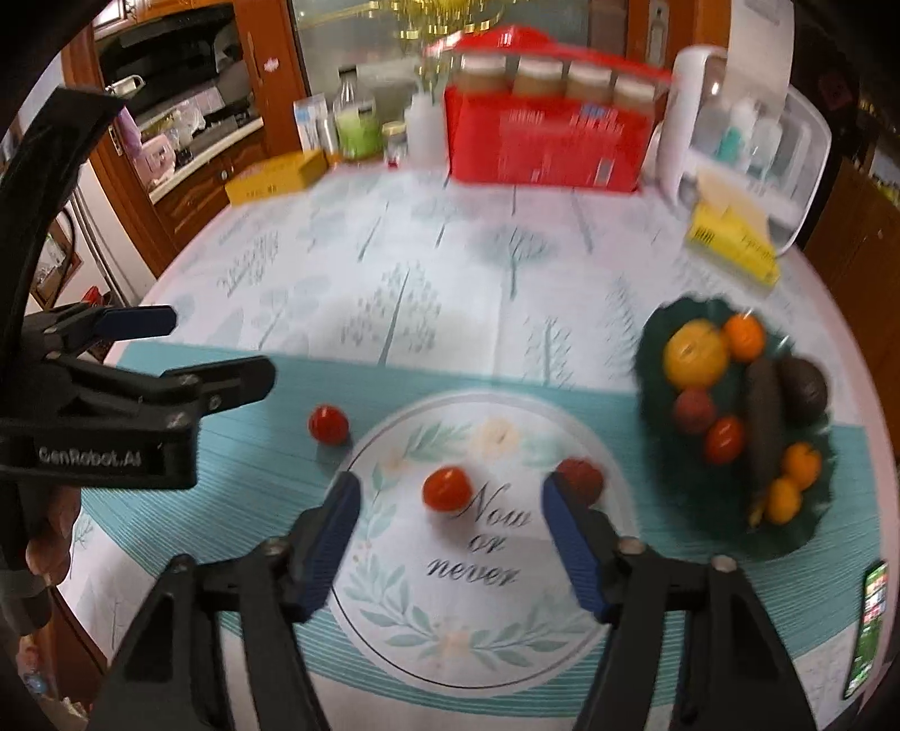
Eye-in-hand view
To swap the yellow packet near (732,245) and the dark red fruit near (583,477), which way should someone at the camera slide the dark red fruit near (583,477), left or right?
Right.
If a sideways scanning beam hits the dark red fruit near (583,477) after the yellow packet near (732,245), is it travelling toward the right or left?
Left.
If a printer prints this photo starting from its bottom edge, which of the dark red fruit near (583,477) or the yellow packet near (732,245) gets printed first?
The dark red fruit.
Viewed upside down, would the dark red fruit near (583,477) look lower in the photo than the yellow packet near (732,245)?
No.
